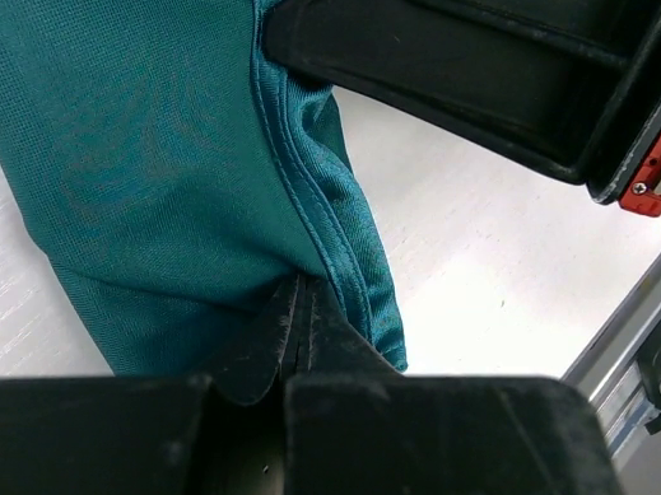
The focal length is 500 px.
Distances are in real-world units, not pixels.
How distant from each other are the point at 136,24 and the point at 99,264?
5.4cm

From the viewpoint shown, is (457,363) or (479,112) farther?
(457,363)

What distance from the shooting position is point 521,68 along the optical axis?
0.105m

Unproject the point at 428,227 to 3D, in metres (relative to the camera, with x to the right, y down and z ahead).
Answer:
(0.035, -0.007, 0.180)

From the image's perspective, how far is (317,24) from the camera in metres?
0.114

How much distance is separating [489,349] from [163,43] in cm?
18.0

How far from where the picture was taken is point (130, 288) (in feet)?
0.392

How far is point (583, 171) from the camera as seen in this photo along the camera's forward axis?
3.93 inches

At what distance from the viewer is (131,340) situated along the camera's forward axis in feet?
0.406

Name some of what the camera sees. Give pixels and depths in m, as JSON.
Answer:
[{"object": "napkin", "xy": [133, 135], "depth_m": 0.112}]

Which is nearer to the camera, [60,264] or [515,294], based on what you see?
[60,264]

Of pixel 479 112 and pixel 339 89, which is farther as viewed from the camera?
pixel 339 89

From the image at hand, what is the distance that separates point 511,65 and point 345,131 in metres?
0.056

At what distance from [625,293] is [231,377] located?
0.271m

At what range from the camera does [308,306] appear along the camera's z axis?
0.115 m

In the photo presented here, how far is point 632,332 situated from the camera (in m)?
0.297

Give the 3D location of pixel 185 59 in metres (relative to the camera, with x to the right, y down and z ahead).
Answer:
(-0.034, -0.044, 0.115)

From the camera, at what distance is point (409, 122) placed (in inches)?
6.38
